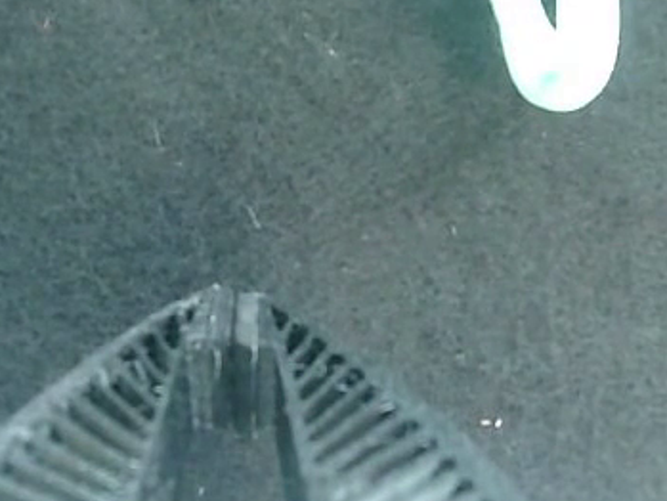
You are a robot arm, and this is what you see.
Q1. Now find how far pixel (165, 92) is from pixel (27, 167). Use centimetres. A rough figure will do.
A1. Estimated: 3 cm.

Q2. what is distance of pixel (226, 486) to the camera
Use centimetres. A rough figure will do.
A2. Close to 17 cm.

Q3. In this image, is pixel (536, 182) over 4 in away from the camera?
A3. Yes.

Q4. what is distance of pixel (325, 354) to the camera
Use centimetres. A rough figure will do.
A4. Pixel (325, 354) sits about 12 cm away.

